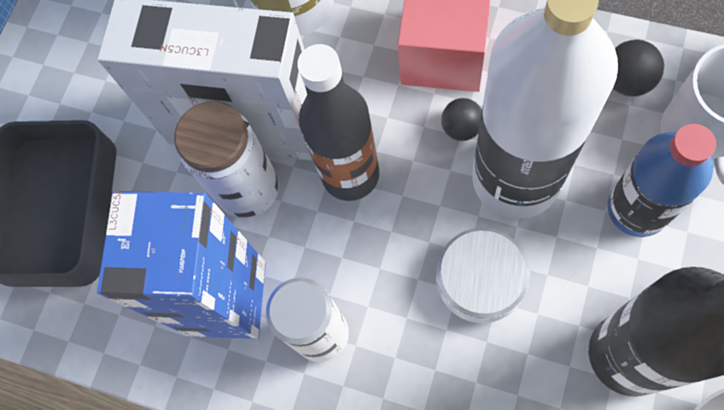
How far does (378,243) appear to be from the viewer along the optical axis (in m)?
0.743

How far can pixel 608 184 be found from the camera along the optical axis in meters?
0.742

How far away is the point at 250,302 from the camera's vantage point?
2.256 ft

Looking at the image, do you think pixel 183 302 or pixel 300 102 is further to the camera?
pixel 300 102

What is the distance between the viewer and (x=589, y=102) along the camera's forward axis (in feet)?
1.684

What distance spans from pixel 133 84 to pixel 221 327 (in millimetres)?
225

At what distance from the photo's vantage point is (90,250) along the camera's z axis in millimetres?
735

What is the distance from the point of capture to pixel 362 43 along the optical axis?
0.813 m

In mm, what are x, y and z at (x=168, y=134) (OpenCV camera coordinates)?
(-196, -71, 768)

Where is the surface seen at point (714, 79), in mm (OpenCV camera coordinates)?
(339, -120, 729)

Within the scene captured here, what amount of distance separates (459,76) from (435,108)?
0.144 ft

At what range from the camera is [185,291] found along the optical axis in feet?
1.716

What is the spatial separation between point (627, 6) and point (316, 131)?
677 millimetres

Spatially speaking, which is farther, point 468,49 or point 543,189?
point 468,49

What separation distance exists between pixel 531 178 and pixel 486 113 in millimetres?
79

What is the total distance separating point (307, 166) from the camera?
77.5 centimetres

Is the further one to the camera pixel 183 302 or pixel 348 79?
pixel 348 79

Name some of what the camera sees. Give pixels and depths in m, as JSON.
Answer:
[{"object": "box", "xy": [182, 265], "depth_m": 0.529}, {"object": "jar", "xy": [226, 159], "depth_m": 0.629}, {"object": "tray", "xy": [54, 202], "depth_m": 0.784}, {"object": "bottle", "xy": [336, 126], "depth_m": 0.608}]
